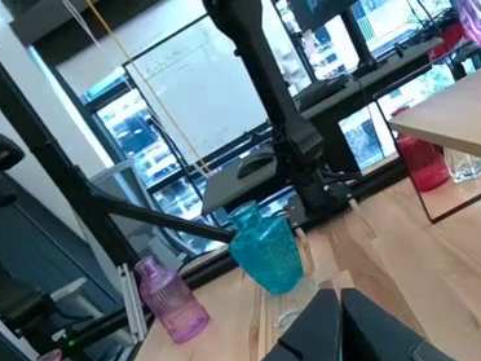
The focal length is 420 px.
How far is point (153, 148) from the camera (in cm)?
339.7
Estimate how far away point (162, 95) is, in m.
3.24
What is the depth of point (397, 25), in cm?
314.6
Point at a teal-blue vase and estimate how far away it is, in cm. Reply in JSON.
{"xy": [263, 245], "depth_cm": 55.6}
